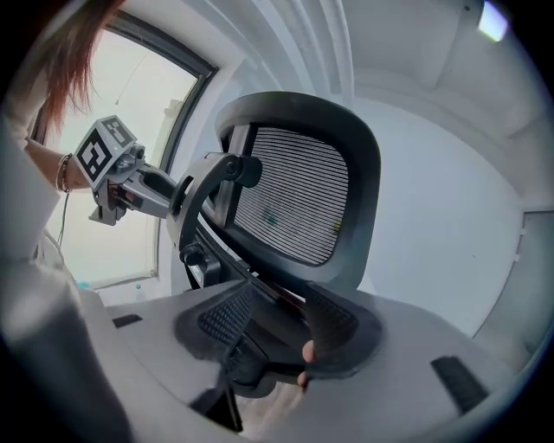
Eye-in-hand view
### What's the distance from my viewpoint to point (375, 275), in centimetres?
I'd say 100.6 centimetres.

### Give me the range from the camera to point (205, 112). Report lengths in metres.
Somewhere near 0.511 metres.

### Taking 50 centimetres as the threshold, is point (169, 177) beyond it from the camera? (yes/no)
No

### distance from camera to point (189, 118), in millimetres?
About 570 millimetres.

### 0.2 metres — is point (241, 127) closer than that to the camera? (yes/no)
Yes

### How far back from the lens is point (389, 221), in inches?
38.1 inches.

